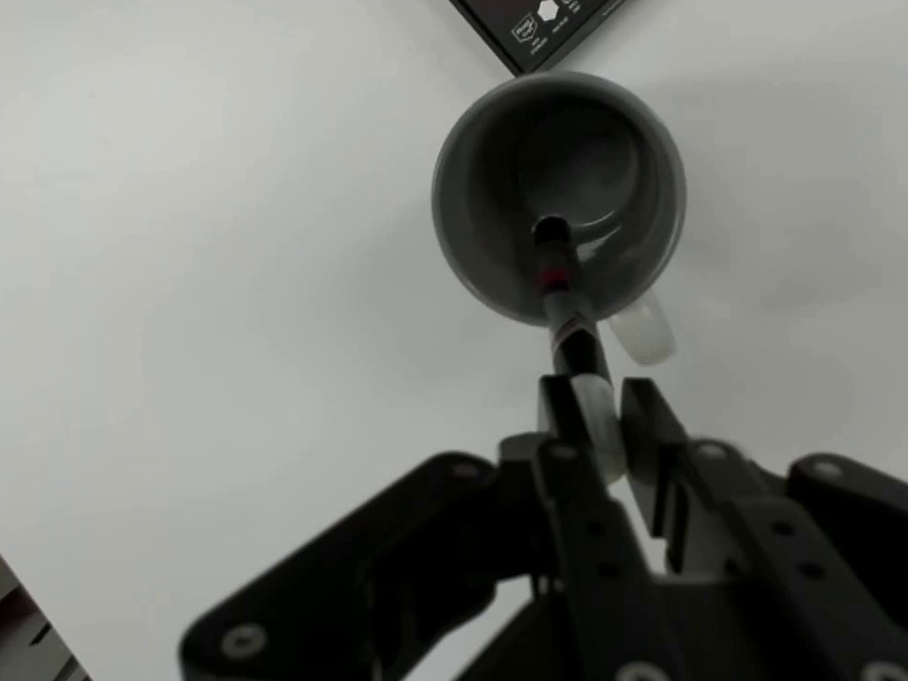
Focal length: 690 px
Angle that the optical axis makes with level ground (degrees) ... 65
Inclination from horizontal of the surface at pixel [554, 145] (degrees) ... 2
